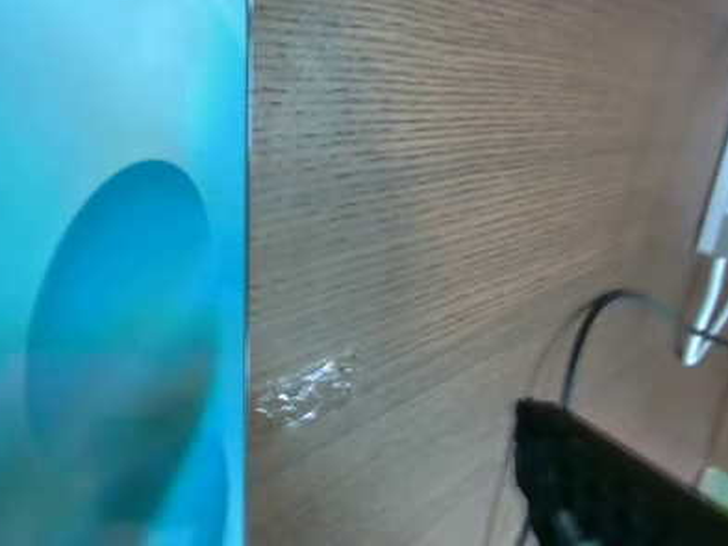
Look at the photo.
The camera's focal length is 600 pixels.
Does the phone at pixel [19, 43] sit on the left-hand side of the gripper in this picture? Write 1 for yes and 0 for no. 1
